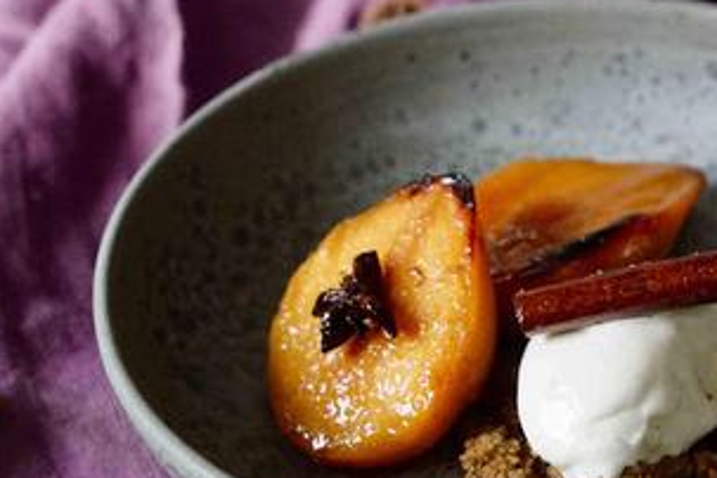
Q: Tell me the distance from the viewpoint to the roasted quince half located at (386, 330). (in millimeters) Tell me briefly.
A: Looks like 555mm.
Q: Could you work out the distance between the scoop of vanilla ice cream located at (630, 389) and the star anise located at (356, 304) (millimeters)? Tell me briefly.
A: The distance is about 69mm.
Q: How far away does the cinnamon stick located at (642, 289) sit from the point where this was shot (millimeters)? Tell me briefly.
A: Looks like 541mm.
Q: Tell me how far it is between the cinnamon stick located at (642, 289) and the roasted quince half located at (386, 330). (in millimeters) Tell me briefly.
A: roughly 60mm
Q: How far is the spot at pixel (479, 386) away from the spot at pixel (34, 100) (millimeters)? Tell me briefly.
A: I get 197mm.
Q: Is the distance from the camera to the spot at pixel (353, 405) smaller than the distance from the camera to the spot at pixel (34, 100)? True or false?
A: true
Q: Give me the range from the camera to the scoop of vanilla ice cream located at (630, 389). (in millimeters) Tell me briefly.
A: Around 531mm.
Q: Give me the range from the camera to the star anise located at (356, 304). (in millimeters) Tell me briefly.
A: Close to 556mm.
